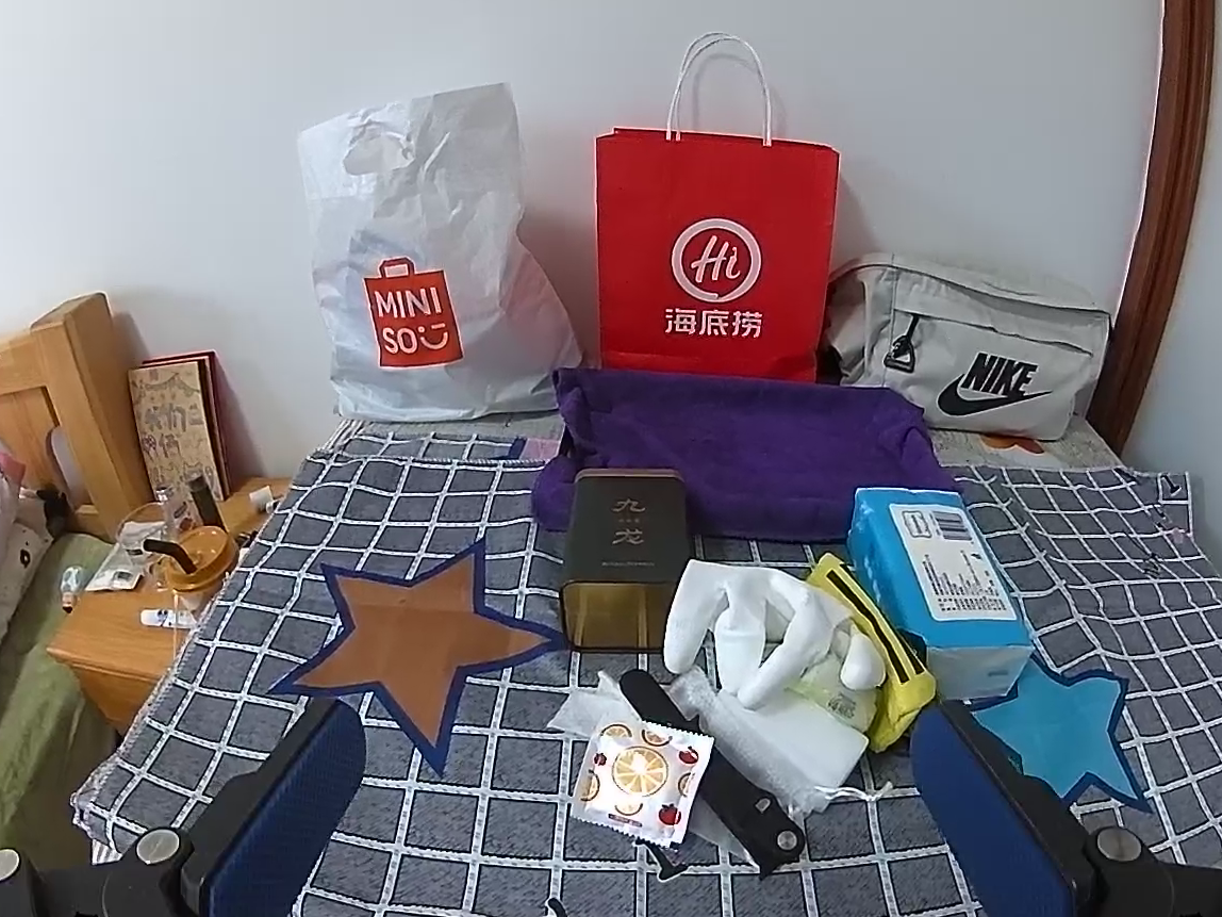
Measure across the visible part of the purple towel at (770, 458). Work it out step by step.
Real size: about 34.0 cm
Opposite edges: (564, 448), (942, 468)
Size in pixels = sqrt((942 - 564)^2 + (468 - 448)^2) = 379 px
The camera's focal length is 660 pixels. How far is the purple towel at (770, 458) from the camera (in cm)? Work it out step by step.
Distance = focal length * real size / size in pixels = 660 * 34.0 / 379 = 59.2 cm
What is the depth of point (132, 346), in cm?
73.5
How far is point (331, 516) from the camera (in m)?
0.510
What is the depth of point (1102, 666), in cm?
38.2
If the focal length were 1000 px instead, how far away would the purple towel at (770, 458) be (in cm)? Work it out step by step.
Distance = focal length * real size / size in pixels = 1000 * 34.0 / 379 = 89.7 cm
